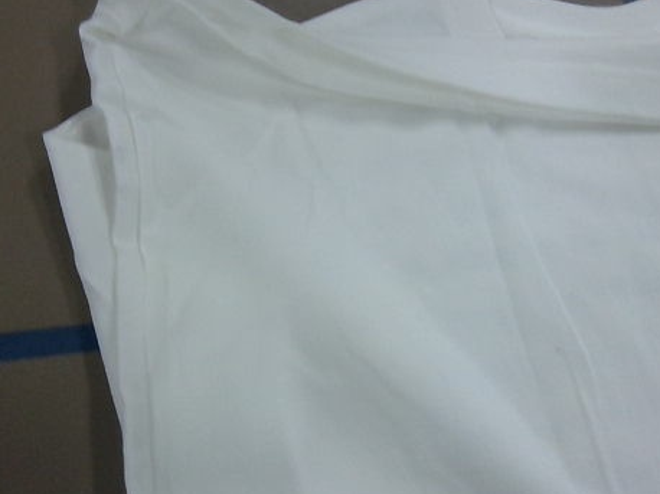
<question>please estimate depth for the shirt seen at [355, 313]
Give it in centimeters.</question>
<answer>23.9 centimeters</answer>
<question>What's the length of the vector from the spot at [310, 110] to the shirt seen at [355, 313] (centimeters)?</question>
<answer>8.7 centimeters</answer>
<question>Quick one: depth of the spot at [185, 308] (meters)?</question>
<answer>0.230 meters</answer>
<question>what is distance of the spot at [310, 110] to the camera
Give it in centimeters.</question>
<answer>27.1 centimeters</answer>
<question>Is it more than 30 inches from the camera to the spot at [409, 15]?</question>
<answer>no</answer>
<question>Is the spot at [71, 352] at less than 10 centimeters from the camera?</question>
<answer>no</answer>
